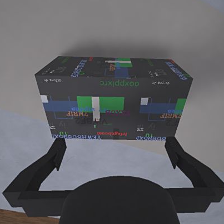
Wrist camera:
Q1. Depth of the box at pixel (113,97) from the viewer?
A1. roughly 157 millimeters

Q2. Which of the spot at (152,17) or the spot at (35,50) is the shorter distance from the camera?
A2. the spot at (152,17)

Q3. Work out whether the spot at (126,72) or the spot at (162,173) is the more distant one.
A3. the spot at (162,173)

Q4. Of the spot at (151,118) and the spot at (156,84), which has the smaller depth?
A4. the spot at (156,84)

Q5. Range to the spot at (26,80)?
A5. roughly 226 millimeters

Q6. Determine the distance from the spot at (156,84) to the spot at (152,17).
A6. roughly 91 millimeters

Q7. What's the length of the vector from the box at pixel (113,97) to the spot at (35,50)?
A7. roughly 132 millimeters

